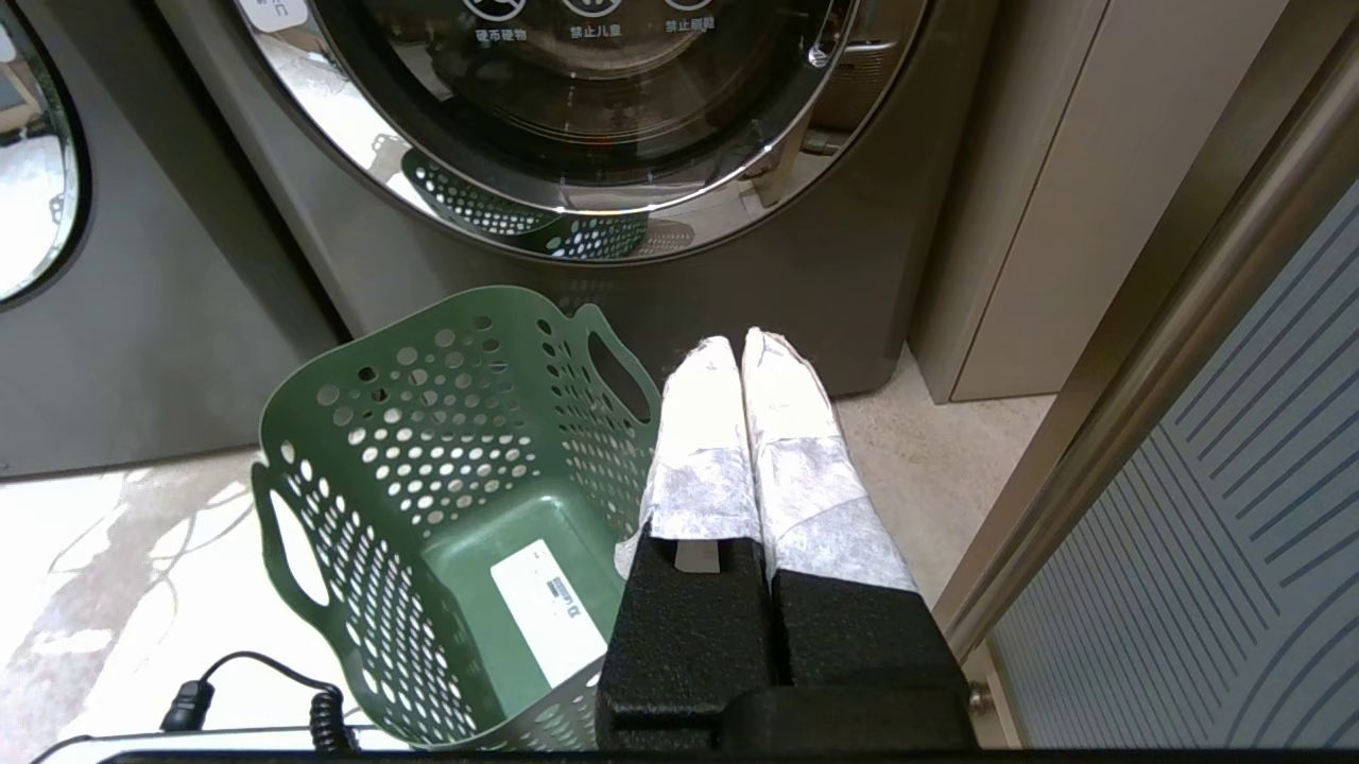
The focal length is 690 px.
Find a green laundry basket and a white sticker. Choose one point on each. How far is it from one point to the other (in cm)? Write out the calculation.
Green laundry basket: pixel (454, 444), depth ≈ 73.3 cm
White sticker: pixel (549, 613), depth ≈ 73.7 cm
Gap across the image ≈ 20.7 cm
Depth gap = 73.7 − 73.3 = 0.4 cm
Distance = √(gap across the image² + depth gap²) = √(20.7² + 0.4²) = 20.7 cm
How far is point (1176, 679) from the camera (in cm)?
36.5
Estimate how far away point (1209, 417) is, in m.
0.319
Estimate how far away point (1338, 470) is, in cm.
26.1
